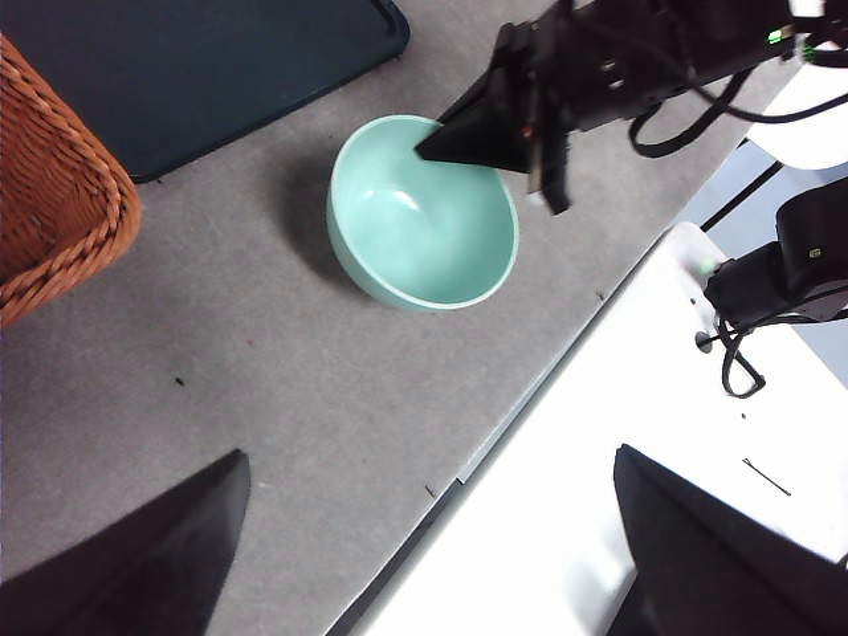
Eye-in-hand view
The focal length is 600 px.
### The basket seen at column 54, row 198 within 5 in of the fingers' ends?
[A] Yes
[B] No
[B] No

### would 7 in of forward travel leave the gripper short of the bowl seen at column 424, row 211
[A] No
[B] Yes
[B] Yes

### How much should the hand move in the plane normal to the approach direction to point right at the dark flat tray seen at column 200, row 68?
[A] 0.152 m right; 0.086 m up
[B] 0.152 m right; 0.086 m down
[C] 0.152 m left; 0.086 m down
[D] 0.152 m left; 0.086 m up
[D] 0.152 m left; 0.086 m up

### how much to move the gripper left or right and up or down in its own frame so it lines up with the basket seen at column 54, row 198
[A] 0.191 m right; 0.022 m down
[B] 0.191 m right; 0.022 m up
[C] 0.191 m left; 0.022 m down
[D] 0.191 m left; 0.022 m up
[D] 0.191 m left; 0.022 m up

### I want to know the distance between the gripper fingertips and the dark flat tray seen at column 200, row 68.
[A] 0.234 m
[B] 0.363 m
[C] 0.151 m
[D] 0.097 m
[B] 0.363 m

